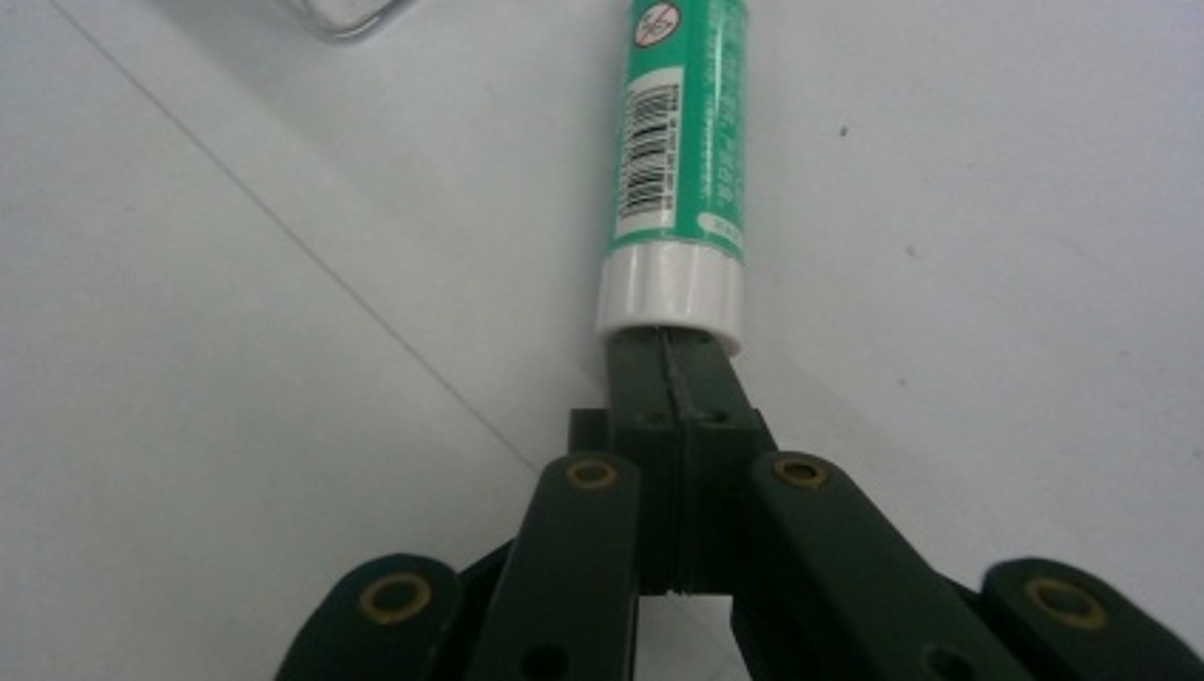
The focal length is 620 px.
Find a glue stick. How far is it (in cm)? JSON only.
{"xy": [674, 259], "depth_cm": 10.1}
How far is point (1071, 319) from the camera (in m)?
0.126
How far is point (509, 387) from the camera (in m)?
0.118
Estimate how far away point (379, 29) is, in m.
0.144
